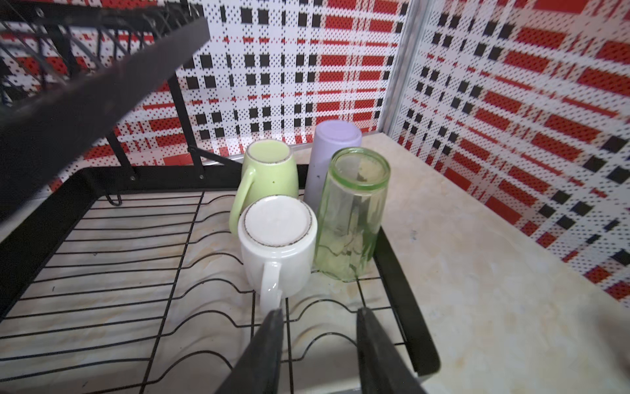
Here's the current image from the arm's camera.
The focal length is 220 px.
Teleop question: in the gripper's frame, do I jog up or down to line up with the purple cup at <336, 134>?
up
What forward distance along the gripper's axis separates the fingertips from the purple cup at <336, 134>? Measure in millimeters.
216 mm
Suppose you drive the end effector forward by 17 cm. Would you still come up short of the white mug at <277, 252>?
no
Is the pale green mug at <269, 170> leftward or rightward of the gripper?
left
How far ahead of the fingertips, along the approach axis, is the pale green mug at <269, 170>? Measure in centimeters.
19 cm
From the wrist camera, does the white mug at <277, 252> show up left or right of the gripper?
left
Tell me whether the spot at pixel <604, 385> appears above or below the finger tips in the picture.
below
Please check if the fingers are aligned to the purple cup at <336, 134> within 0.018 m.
no
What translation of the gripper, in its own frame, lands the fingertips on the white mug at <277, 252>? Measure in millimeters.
left 38 mm, down 50 mm, forward 99 mm
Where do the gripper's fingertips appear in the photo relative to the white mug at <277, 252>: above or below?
below
